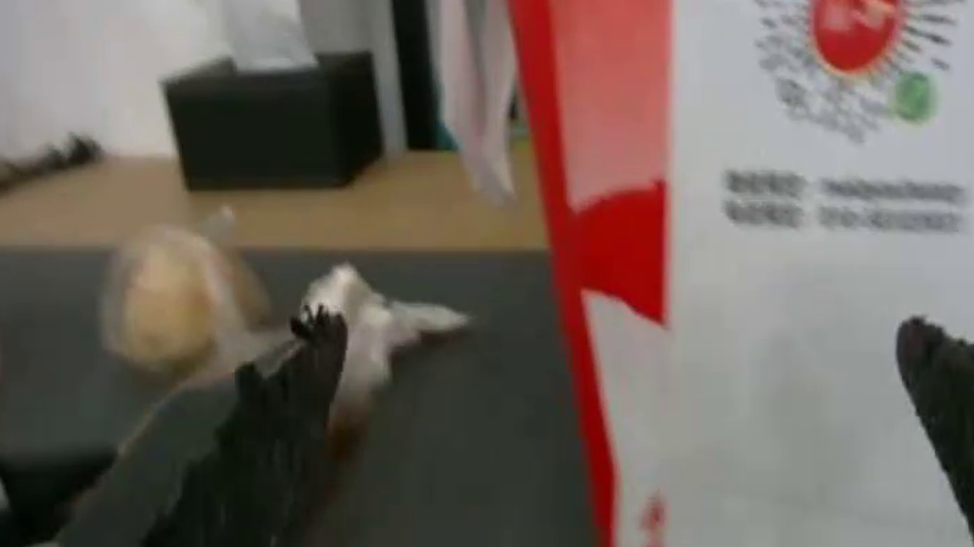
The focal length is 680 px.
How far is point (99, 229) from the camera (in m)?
0.70
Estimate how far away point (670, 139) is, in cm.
17.9
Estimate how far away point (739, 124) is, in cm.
17.1
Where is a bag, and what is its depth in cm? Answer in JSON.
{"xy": [853, 86], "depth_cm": 16.1}
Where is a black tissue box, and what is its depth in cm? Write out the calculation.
Position in the image: (302, 125)
Endpoints: (173, 126), (378, 117)
Apparent span = sqrt((378 - 173)**2 + (126 - 117)**2) = 205 px
True span ~ 22.7 cm
Depth = focal length * true span / apparent span = 680 * 22.7 / 205 = 75.3 cm
